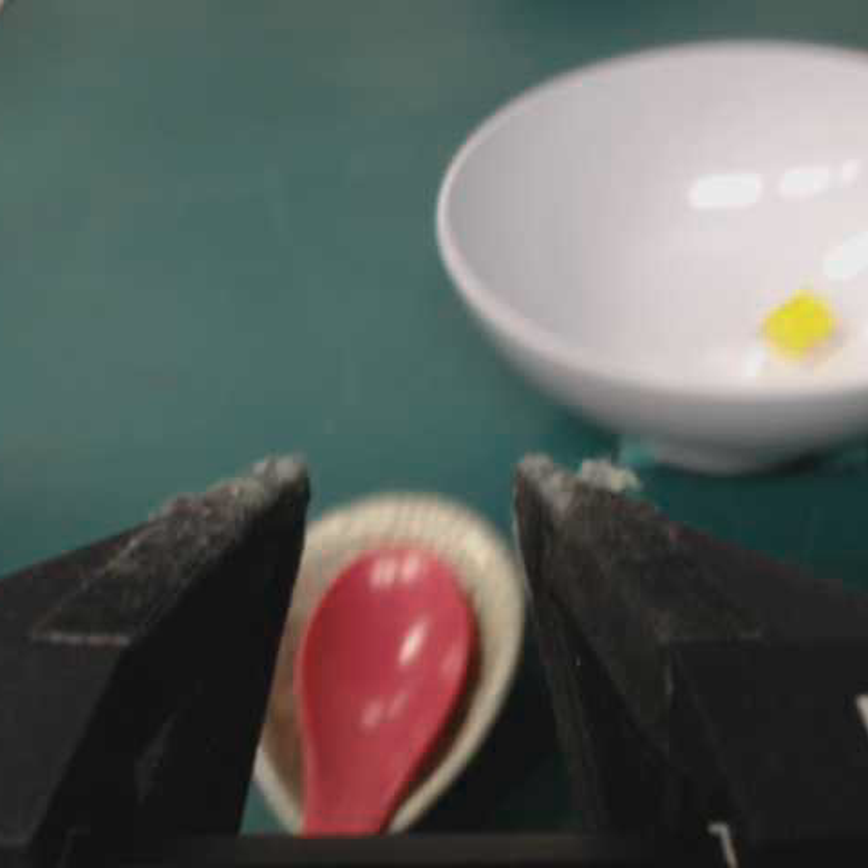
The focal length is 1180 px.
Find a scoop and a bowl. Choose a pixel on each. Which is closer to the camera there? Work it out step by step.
Scoop: at (387, 650), depth: about 26.0 cm
Bowl: at (641, 208), depth: about 36.0 cm
Depths: 26.0 < 36.0
Closer to the camera: scoop
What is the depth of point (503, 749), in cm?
25.9
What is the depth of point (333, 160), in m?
0.462
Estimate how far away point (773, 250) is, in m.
0.353
